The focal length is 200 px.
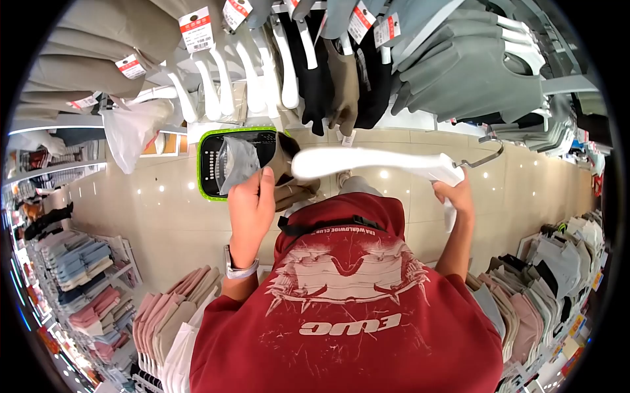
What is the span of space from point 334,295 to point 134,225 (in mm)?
2543

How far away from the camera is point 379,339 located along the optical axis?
6.57 inches

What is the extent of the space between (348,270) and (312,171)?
0.527 feet

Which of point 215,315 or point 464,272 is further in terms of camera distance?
point 464,272

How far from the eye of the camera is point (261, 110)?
0.56 m

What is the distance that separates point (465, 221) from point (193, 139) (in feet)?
5.46

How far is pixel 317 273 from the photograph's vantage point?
0.890 feet

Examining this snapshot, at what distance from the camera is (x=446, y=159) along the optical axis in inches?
10.37

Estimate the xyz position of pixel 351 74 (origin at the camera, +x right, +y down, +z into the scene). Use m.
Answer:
(0.106, -0.352, 0.498)

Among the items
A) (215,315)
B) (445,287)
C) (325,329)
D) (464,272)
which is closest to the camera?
(325,329)

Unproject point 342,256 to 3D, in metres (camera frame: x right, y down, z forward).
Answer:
(0.042, 0.091, 0.294)

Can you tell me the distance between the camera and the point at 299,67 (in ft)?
1.80

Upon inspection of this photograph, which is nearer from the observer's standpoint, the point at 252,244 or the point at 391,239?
the point at 252,244

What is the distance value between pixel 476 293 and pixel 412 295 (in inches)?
38.73

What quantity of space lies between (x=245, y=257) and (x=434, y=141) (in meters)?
1.64

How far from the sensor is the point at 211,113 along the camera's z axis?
56.5 centimetres

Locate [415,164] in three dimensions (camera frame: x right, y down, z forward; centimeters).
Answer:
(15.2, -4.9, 27.6)

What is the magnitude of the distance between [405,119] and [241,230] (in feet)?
4.26

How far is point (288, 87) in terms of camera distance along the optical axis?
52.1 centimetres

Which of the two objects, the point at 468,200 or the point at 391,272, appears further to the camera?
the point at 468,200

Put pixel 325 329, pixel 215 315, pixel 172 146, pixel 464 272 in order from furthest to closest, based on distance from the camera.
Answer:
pixel 172 146 > pixel 464 272 > pixel 215 315 > pixel 325 329

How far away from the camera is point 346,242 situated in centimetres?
32.0

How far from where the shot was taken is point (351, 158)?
11.86 inches
